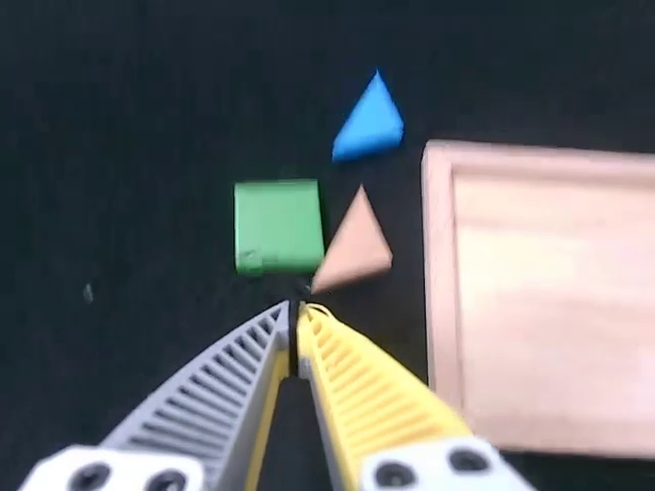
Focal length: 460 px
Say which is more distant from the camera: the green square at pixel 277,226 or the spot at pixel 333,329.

The green square at pixel 277,226

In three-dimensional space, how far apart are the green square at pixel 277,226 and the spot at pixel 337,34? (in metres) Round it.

0.12 m

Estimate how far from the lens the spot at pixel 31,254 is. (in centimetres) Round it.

19 cm

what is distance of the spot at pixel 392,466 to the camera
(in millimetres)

72 mm

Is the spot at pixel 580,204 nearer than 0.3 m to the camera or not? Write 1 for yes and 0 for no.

1

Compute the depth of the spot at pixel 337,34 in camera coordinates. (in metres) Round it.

0.24 m

